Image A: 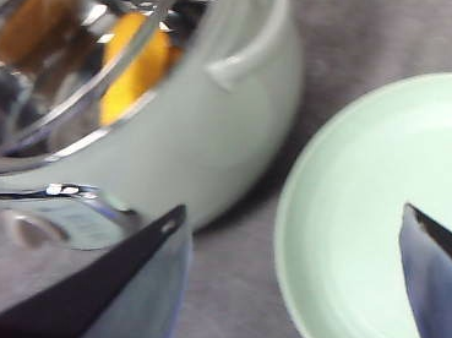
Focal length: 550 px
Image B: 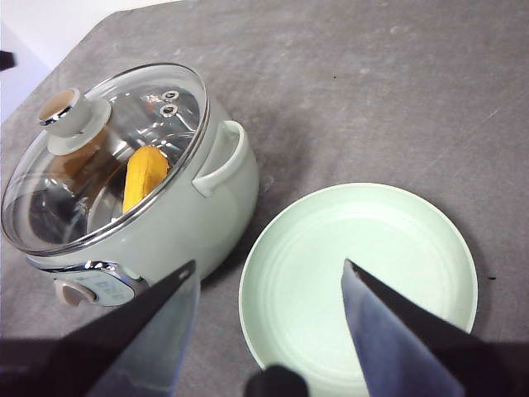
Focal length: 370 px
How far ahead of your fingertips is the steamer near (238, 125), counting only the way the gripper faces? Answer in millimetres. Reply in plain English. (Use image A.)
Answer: The gripper's remaining advance to be level with the steamer near (238, 125) is 201 mm.
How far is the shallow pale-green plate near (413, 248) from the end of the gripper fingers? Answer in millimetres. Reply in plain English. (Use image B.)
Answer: Measured from the fingertips, the shallow pale-green plate near (413, 248) is 234 mm away.
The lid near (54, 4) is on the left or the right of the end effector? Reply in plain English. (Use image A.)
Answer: In the photo, the lid near (54, 4) is found to the left of the gripper.
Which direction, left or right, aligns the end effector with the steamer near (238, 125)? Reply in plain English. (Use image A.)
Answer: To reach the steamer near (238, 125), the hand has to go left.
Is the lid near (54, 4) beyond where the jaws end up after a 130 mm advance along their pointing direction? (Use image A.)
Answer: Yes.
